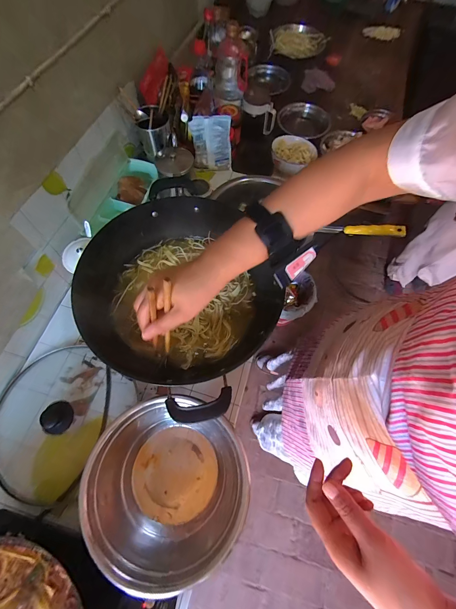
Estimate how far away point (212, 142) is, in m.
0.809
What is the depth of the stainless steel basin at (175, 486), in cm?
49.3
